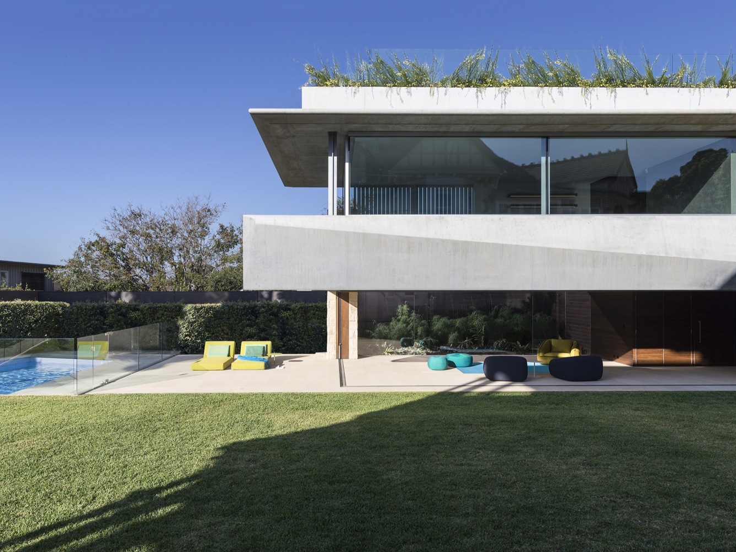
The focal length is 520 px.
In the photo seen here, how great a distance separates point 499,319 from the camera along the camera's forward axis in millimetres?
18279

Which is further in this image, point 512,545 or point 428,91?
point 428,91

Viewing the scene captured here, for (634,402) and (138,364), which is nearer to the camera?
(634,402)

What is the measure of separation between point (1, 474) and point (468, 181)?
9421 millimetres

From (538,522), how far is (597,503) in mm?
901

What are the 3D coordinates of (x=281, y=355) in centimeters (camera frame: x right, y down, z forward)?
(-312, 285, 1872)

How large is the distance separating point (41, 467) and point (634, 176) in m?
12.0

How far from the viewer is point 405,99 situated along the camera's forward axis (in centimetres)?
1158

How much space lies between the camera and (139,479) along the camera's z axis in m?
6.12

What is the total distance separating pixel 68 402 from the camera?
1080 cm

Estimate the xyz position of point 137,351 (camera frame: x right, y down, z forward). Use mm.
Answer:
(-6734, 2202, 15119)

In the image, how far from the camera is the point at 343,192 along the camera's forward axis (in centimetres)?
1143

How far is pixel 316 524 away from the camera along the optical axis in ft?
16.2

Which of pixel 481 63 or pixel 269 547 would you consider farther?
pixel 481 63

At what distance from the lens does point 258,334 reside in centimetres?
1873

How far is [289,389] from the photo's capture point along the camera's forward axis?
12.1 metres

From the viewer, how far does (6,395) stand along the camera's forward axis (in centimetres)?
1168

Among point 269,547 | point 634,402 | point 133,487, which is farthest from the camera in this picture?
point 634,402

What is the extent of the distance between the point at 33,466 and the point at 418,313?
43.5ft

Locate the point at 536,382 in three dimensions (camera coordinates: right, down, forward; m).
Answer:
(4.20, 2.66, 13.10)

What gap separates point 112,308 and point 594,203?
16.3 meters

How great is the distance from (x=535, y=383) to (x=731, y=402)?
3918 mm

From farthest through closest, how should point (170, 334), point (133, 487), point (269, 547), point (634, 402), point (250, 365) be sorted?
point (170, 334) → point (250, 365) → point (634, 402) → point (133, 487) → point (269, 547)
